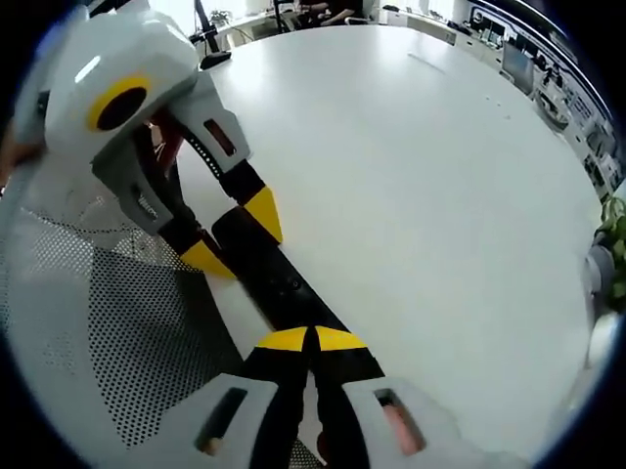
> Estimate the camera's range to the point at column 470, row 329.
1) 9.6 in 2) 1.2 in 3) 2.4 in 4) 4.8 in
4)
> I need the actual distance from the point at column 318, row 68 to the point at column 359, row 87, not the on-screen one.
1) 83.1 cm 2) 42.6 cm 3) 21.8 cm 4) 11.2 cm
4)
